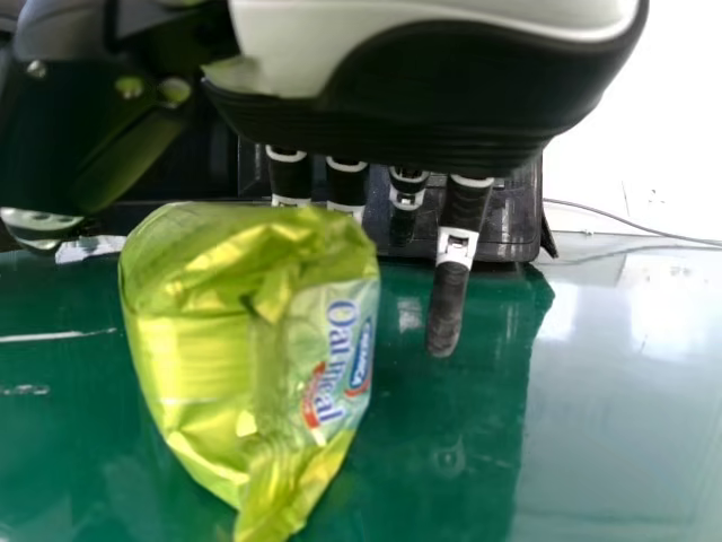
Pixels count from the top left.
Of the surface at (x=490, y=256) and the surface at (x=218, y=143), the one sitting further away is the surface at (x=218, y=143).
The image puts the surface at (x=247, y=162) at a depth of 0.628 meters.
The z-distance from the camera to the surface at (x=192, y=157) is 0.548 meters.
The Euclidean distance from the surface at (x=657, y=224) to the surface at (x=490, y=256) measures 0.467 meters.
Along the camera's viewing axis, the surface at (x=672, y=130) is 0.555 meters out.
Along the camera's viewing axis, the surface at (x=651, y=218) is 0.561 meters out.
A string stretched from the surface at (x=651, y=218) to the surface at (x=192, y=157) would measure 0.699 meters.
